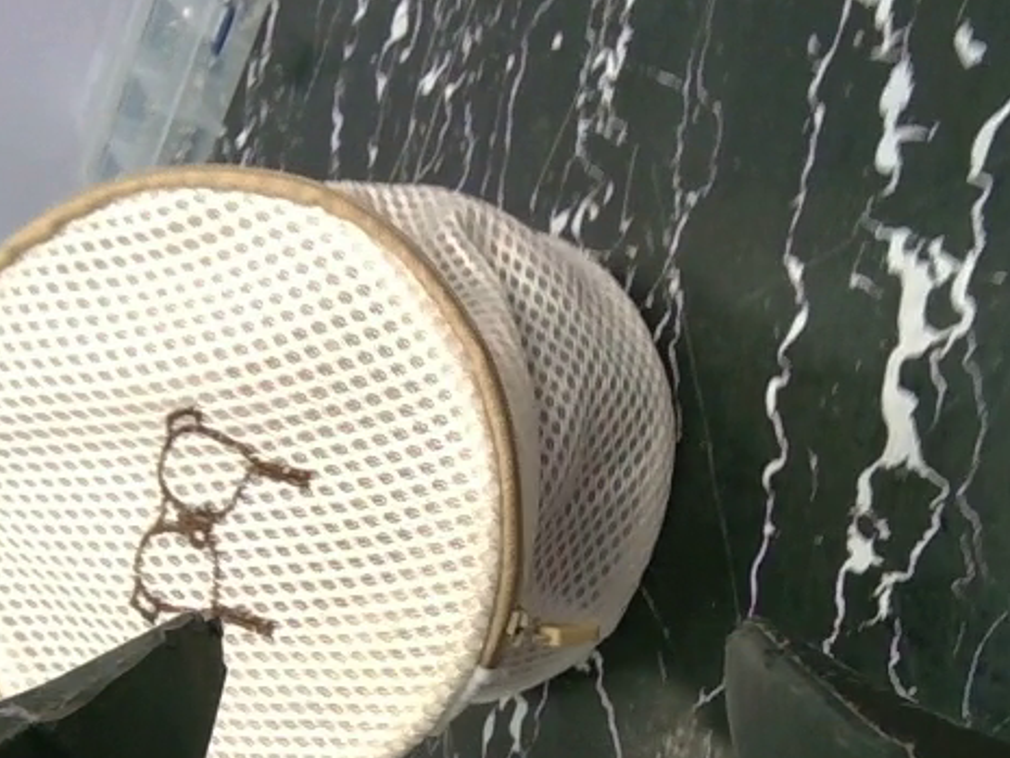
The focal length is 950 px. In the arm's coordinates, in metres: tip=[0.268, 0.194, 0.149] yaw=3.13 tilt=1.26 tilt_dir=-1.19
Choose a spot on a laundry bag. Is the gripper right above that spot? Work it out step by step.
Laundry bag: pixel (294, 415)
Where the gripper would land: (894, 661)
Gap right in the picture ≈ -0.071 m
Gap up in the picture ≈ 0.055 m
Picture right, in the arm's axes = (cos(yaw), sin(yaw)) = (cos(3.13), sin(3.13)) = (-1.000, 0.012)
Picture up, in the arm's axes = (-sin(yaw), cos(yaw)) = (-0.012, -1.000)
Move = gap right * picture right + gap up * picture up = -0.071 * (-1.000, 0.012) + 0.055 * (-0.012, -1.000) = (0.070, -0.056) m
Target = tip + move = (0.268, 0.194) + (0.070, -0.056) = (0.338, 0.138) m
Length of the move = sqrt(0.070^2 + (-0.056)^2) = 0.090 m
Lined up (within 0.02 m)? 0.090 >= 0.02, so no
